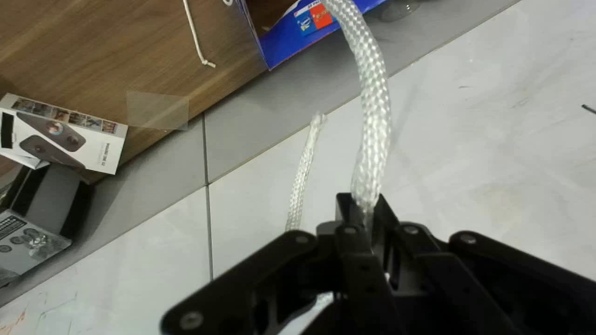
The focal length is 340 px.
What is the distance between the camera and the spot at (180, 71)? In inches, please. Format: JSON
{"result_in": 30.4}
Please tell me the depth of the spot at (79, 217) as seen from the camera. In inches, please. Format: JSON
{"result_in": 31.8}
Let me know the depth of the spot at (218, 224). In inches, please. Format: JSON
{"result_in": 23.7}
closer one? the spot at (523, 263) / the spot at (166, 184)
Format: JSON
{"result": "spot at (523, 263)"}
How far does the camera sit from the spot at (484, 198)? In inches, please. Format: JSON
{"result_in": 15.8}
